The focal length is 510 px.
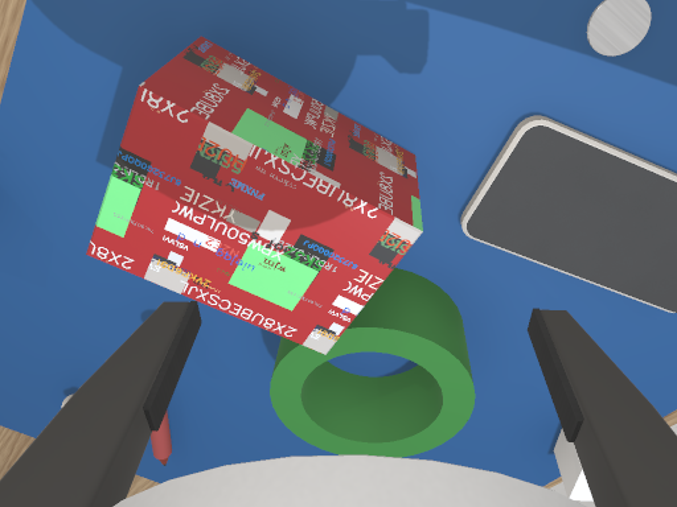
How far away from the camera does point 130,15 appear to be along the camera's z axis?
212mm

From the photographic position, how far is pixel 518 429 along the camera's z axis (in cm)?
35.6

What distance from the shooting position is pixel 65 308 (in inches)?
12.54

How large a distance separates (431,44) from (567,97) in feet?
0.212

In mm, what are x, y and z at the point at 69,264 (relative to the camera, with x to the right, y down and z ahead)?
(-154, 6, 297)

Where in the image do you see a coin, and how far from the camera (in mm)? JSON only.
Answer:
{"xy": [619, 24], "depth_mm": 195}

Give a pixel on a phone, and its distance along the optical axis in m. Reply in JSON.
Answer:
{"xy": [611, 217], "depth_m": 0.240}

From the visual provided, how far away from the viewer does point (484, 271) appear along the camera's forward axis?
0.905 feet

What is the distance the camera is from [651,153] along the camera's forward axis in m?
0.228

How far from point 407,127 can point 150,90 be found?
0.114 m

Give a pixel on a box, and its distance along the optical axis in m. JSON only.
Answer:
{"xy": [255, 198], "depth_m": 0.182}

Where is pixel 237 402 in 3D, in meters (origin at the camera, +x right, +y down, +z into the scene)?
(-0.070, 0.104, 0.361)

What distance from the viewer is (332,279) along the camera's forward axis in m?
0.201

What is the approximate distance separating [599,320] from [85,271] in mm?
299

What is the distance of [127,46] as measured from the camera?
0.220 metres

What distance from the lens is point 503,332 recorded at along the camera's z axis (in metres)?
0.302
